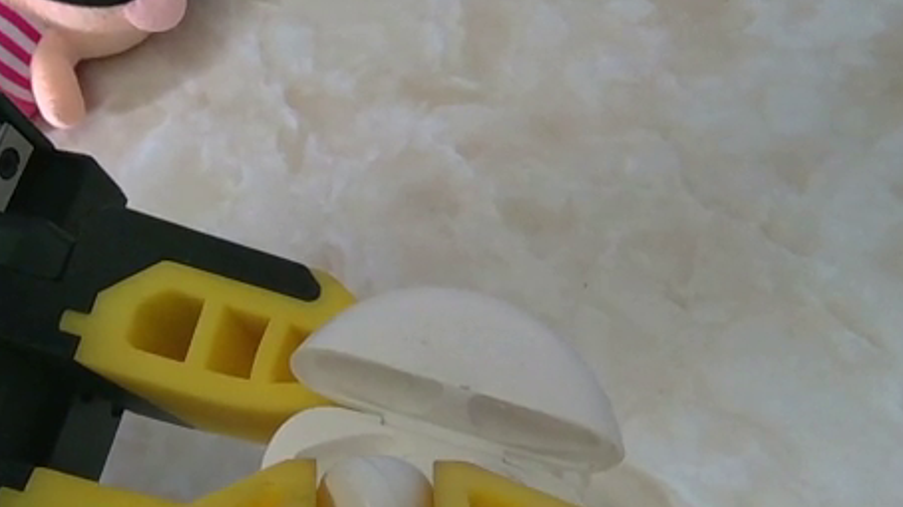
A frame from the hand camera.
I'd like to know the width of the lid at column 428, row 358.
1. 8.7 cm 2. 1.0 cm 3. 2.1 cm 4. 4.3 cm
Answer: 3. 2.1 cm
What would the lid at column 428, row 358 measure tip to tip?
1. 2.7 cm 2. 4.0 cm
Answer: 2. 4.0 cm
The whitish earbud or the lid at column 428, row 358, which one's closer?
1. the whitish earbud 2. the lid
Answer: 1. the whitish earbud
